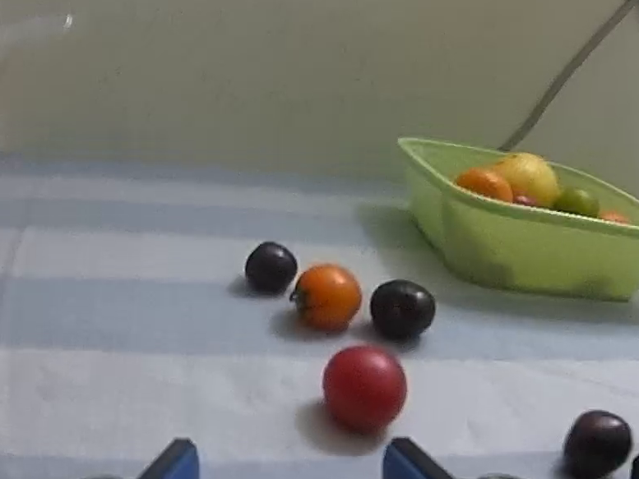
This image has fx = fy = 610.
Prompt: Would a 60 mm slot accommodate the red fruit at (361, 378) widthwise?
Response: yes

Prompt: How wide is the tomato at (325, 297), for grasping purposes? I need it in millimeters. Digits only.
Response: 29

Prompt: Judging from the image, how far is the tomato at (325, 297) from the striped cloth at (19, 329)? I need it in millimeters. Digits only.
Response: 131

